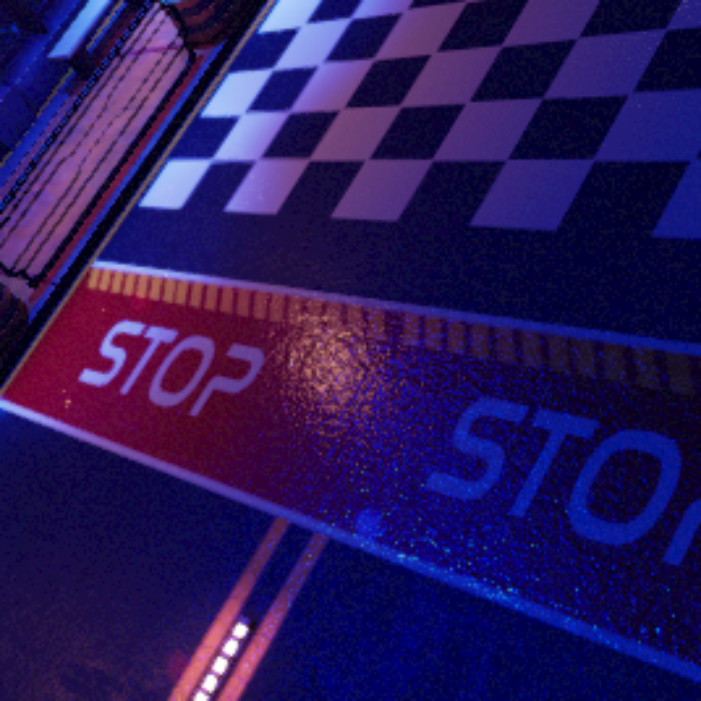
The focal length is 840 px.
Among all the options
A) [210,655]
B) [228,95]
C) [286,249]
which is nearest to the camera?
[210,655]

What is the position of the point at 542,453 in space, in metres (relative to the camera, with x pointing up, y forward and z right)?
(-0.94, 7.72, 1.56)

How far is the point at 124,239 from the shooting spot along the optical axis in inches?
491

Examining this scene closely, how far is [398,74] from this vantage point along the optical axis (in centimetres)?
1197

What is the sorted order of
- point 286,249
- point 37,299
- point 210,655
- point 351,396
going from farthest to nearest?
point 37,299 > point 286,249 > point 351,396 > point 210,655

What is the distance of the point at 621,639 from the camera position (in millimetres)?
6531

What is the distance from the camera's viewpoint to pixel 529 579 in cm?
705

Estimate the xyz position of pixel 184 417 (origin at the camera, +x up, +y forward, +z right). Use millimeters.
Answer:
(-795, 9675, -1979)

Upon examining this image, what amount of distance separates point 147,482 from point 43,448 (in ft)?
6.64

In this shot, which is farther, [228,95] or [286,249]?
[228,95]

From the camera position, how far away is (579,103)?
10227 millimetres

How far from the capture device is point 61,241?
41.5 feet

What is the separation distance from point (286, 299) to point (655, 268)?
3823mm

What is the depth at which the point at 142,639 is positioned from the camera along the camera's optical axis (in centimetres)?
797

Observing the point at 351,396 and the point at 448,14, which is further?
the point at 448,14

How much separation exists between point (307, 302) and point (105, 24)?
10.1 metres

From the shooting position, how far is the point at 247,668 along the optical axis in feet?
24.2

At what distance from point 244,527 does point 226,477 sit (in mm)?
709

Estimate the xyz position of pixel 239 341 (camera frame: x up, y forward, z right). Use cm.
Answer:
(9, 1009, -138)

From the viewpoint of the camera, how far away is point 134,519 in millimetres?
8992

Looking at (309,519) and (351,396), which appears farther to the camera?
(351,396)

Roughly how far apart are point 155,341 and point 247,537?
3.50 metres

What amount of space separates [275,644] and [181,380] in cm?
379
